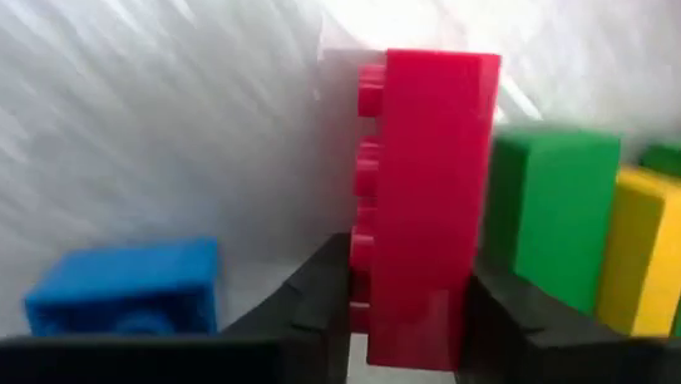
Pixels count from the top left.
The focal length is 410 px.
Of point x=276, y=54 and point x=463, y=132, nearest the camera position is point x=463, y=132.
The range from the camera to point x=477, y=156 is 2.9 in.
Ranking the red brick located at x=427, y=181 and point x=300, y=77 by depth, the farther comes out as point x=300, y=77.
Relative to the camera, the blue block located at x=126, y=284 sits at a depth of 3.2 in.
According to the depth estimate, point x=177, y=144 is 3.7 in from the camera.
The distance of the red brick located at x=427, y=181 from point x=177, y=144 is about 2.3 in.
